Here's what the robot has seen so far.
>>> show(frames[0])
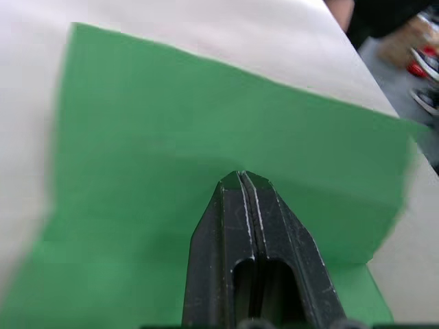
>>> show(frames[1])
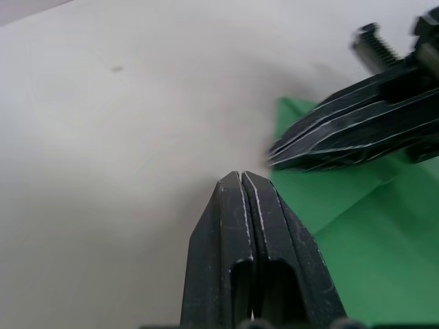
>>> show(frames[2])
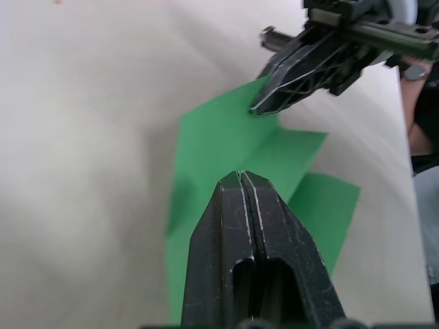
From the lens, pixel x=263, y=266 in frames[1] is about 5.9 cm away.
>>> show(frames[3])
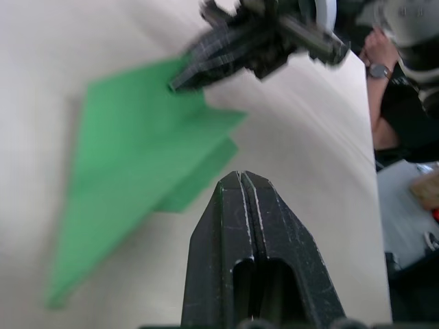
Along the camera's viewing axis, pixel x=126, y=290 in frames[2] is 10.5 cm out.
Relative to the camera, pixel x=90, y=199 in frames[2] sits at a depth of 11.6 cm.
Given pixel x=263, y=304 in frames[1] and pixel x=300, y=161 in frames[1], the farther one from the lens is pixel x=300, y=161 in frames[1].
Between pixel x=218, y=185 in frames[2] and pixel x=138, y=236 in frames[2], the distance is 5.6 cm.
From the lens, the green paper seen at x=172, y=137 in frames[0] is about 9.6 cm away.
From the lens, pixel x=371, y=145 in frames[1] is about 10.8 cm away.
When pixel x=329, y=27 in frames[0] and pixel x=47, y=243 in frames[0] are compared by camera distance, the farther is pixel x=329, y=27 in frames[0].
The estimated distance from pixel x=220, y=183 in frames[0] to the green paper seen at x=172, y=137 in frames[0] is 2.8 cm.
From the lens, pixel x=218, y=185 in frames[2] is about 8.1 cm away.
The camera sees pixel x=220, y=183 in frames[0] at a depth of 7.9 cm.
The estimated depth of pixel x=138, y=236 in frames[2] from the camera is 11.8 cm.
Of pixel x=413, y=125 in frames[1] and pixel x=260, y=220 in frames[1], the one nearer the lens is pixel x=260, y=220 in frames[1].
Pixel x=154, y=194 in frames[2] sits 13.0 cm from the camera.
